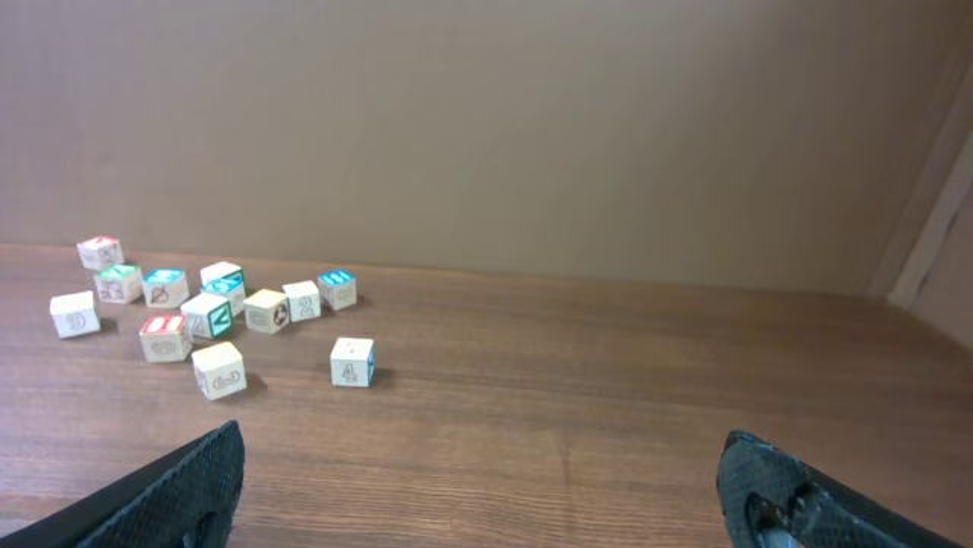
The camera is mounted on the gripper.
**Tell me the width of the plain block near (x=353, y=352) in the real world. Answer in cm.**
3.5 cm.

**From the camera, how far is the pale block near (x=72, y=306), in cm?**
44.2 cm.

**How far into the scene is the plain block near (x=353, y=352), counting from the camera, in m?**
0.405 m.

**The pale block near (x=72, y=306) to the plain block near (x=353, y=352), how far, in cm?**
27.1 cm.

